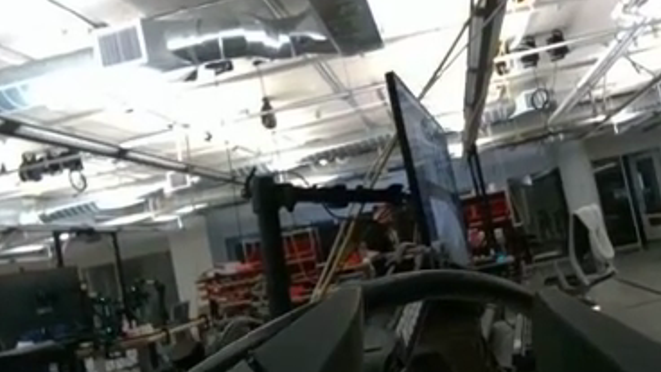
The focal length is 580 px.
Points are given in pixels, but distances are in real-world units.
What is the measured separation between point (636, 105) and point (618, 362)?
6.000 meters

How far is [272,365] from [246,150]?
5.615 m

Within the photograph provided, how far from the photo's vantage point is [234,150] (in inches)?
221.78

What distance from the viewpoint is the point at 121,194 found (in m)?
5.538

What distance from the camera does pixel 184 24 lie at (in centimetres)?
383.2

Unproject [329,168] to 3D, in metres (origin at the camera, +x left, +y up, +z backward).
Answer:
(-0.008, 0.166, -5.560)

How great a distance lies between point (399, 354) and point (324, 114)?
5307 mm

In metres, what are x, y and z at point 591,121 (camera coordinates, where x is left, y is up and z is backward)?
(-2.493, 0.620, -5.321)

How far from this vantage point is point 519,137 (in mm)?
5392

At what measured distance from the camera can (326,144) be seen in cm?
556.4

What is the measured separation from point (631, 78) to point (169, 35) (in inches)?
160.78

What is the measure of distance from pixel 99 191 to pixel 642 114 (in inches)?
200.84

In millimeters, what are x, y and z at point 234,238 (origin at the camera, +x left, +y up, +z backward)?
(877, -491, -5543)

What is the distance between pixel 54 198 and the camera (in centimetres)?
547.0

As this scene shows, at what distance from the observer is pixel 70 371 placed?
12.335 feet

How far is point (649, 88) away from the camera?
5186 mm

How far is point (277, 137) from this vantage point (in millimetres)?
5592
